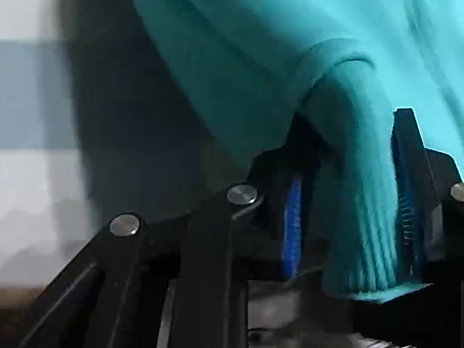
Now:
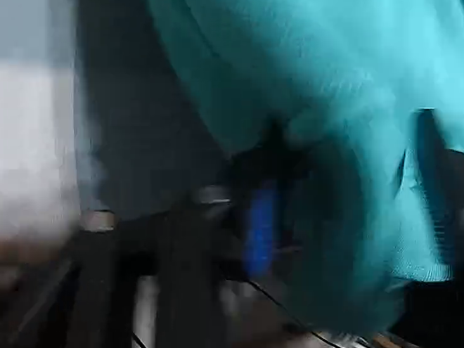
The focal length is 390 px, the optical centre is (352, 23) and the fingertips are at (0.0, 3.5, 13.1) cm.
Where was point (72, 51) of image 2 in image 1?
[75, 138]
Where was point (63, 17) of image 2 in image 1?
[65, 109]
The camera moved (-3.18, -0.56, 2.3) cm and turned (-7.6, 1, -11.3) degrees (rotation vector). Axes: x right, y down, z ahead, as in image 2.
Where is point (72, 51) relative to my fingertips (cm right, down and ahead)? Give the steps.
Same point in image 1: (75, 138)
Lens distortion: too large to triangulate
Depth by eye ~ 15.0 cm
Right of the camera ~ -13.3 cm
Down from the camera ~ 1.3 cm
From the fingertips = (right, down, depth) - fingertips = (-13.3, 1.3, 15.0) - (0.0, 3.5, 13.1) = (-13.3, -2.2, 1.9) cm
Between the fingers? no
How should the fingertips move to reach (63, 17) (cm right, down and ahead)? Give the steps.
Same point in image 1: (65, 109)
Lens distortion: too large to triangulate
Depth by eye ~ 15.2 cm
Right of the camera ~ -14.1 cm
Down from the camera ~ -0.3 cm
From the fingertips = (right, down, depth) - fingertips = (-14.1, -0.3, 15.2) - (0.0, 3.5, 13.1) = (-14.1, -3.8, 2.1) cm
Between the fingers? no
